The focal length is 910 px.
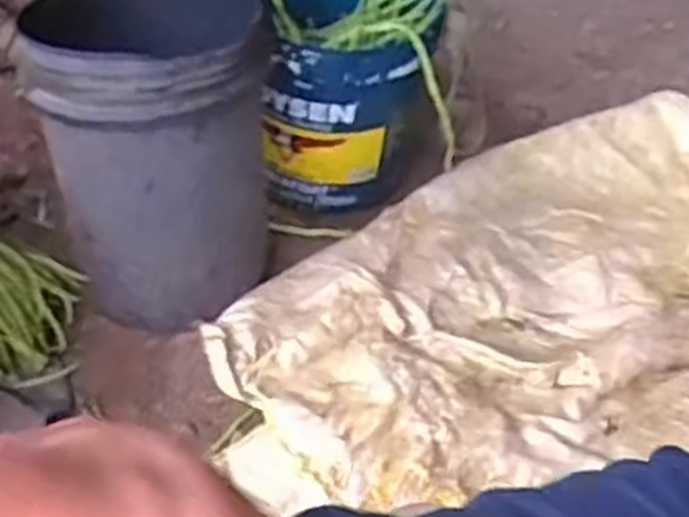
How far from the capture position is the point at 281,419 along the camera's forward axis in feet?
3.414

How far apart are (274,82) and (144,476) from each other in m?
1.122

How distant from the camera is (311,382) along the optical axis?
1.102m

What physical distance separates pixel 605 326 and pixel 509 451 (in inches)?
11.89

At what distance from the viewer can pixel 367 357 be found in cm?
112.0

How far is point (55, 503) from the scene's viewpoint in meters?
0.127

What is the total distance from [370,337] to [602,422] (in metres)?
0.296

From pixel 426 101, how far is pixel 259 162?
0.265 metres

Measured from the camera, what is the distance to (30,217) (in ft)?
4.655

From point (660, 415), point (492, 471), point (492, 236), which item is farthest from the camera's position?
point (492, 236)

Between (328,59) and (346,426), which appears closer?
(346,426)

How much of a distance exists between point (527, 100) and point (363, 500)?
107.5 cm

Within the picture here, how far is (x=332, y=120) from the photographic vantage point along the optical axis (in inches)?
50.36

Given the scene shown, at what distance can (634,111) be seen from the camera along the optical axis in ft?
5.115

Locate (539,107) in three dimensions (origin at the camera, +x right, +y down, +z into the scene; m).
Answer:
(0.388, -0.301, 1.802)

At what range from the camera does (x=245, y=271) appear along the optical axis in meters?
1.184

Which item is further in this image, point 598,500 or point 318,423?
point 318,423

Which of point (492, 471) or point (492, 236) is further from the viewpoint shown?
point (492, 236)

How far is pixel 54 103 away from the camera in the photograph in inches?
38.89

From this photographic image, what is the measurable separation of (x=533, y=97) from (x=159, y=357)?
1.007m

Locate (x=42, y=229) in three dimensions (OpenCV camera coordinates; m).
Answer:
(-0.460, -0.044, 1.382)

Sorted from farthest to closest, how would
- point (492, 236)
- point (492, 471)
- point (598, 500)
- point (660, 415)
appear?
point (492, 236)
point (660, 415)
point (492, 471)
point (598, 500)

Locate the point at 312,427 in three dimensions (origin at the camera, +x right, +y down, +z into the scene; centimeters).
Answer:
(-3.5, 18.7, 101.7)
